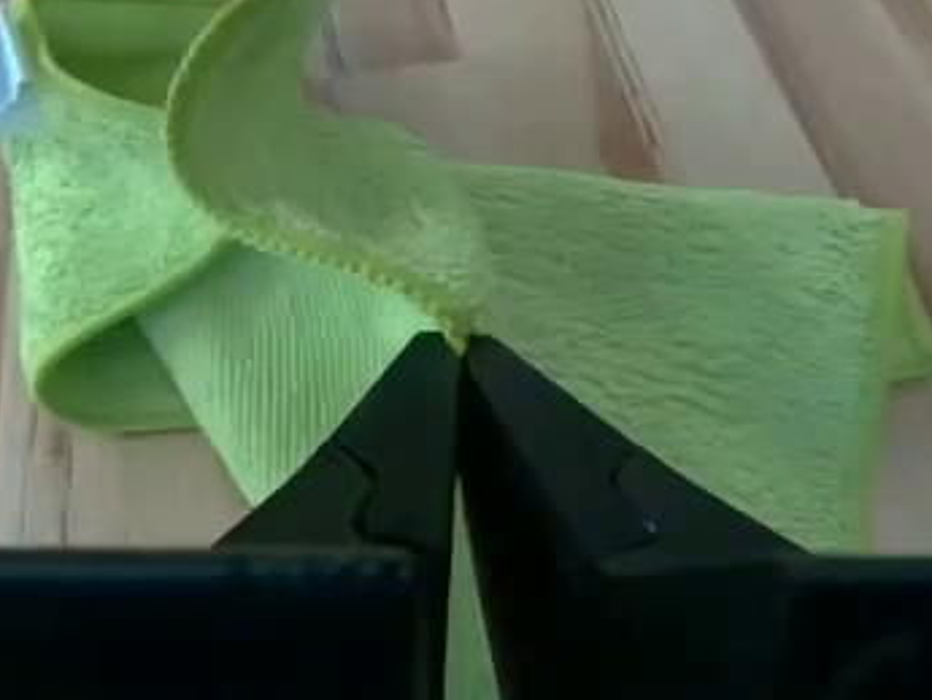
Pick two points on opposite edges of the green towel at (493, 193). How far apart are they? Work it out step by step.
Real size ≈ 21.3 cm
Opposite edges: (2, 153), (904, 227)
Size in pixels = sqrt((904 - 2)^2 + (227 - 153)^2) = 905 px
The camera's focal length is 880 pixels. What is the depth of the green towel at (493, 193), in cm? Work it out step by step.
Depth = focal length * real size / size in pixels = 880 * 21.3 / 905 = 20.7 cm
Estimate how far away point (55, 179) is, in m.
0.194
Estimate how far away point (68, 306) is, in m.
0.184
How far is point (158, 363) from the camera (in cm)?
19.7
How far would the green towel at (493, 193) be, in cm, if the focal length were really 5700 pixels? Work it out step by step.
Depth = focal length * real size / size in pixels = 5700 * 21.3 / 905 = 134.2 cm
